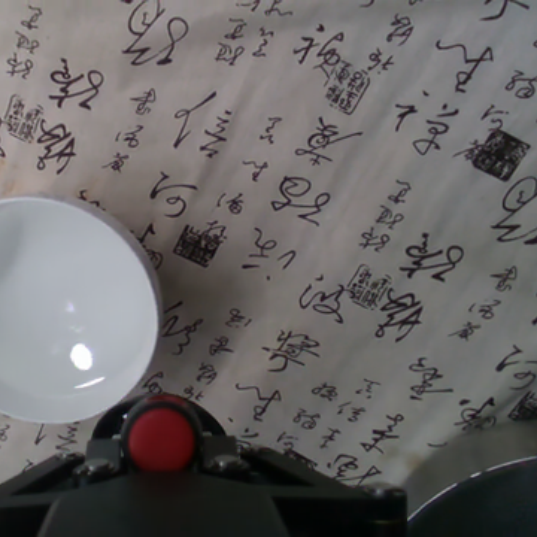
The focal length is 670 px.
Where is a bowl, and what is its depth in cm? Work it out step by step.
Pixel: (45, 311)
Opposite edges: (41, 197), (41, 422)
Apparent span = 422 − 197 = 225 px
Actual span ≈ 17.8 cm
Distance from the camera = focal length × actual span / apparent span = 670 × 17.8 / 225 = 53.0 cm
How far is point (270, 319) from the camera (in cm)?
56.0
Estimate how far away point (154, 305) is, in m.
0.486
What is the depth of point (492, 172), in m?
0.497
